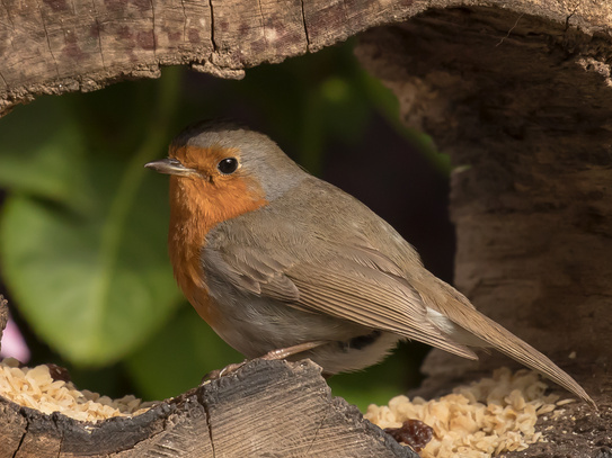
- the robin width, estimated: 5.1 centimetres.
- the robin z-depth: 48.6 centimetres.
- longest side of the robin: 13.7 centimetres.
